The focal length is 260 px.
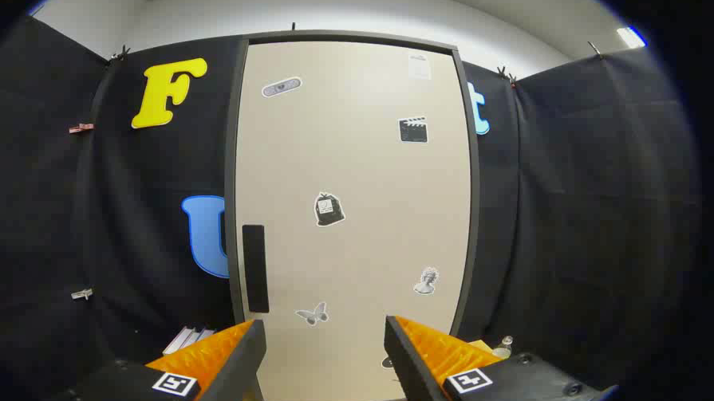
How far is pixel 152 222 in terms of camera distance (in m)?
0.636

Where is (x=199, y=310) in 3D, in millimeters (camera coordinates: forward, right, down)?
(678, -514, 419)

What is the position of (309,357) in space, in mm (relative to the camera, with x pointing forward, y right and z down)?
(359, -72, 302)

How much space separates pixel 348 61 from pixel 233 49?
649 mm

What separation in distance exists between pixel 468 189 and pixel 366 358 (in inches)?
14.16

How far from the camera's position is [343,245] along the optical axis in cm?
36.0

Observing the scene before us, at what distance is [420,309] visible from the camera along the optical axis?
37.5cm

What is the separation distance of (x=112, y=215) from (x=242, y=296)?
2.210 ft

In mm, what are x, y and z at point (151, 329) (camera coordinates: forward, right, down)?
(598, -716, 527)

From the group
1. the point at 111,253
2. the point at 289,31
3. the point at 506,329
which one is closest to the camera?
the point at 289,31

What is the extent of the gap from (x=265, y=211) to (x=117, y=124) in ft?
2.607

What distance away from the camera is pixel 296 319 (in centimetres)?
35.4

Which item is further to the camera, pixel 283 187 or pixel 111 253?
pixel 111 253

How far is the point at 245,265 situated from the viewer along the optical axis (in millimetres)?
340

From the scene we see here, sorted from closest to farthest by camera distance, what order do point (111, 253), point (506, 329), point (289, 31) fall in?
point (289, 31)
point (111, 253)
point (506, 329)

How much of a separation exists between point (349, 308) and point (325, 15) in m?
1.183

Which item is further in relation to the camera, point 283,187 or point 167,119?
point 167,119

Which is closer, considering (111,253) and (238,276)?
(238,276)

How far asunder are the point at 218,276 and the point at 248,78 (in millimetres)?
668

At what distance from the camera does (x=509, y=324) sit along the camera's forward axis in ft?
2.955

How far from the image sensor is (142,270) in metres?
0.610

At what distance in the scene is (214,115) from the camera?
27.12 inches

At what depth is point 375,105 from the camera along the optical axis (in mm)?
356
